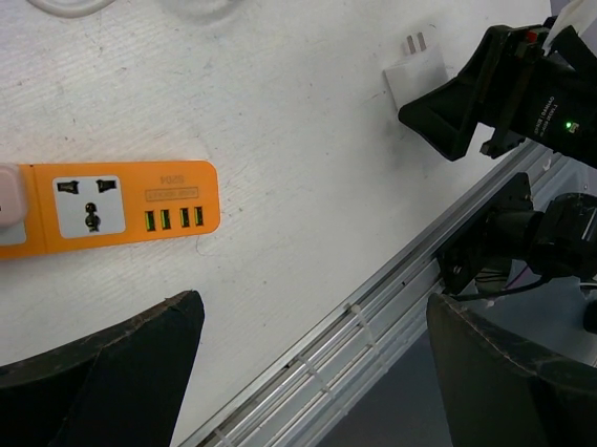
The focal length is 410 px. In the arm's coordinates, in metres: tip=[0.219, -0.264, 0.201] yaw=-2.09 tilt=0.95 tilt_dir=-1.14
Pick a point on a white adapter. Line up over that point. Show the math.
White adapter: pixel (421, 72)
Going straight down, the gripper lands at: (158, 247)
Offset right in the image ≈ 0.237 m
Offset up in the image ≈ 0.149 m
Image right, in the arm's axes = (cos(yaw), sin(yaw)) = (cos(-2.09), sin(-2.09)) = (-0.496, -0.868)
Image up, in the arm's axes = (-sin(yaw), cos(yaw)) = (0.868, -0.496)
Move = offset right × image right + offset up × image up = 0.237 × (-0.496, -0.868) + 0.149 × (0.868, -0.496) = (0.012, -0.280) m
Target = tip + move = (0.219, -0.264) + (0.012, -0.280) = (0.231, -0.544) m
Distance to move = √(0.012² + (-0.280)²) = 0.280 m
Lined up to begin with (within 0.02 m)? 0.280 ≥ 0.02, so no
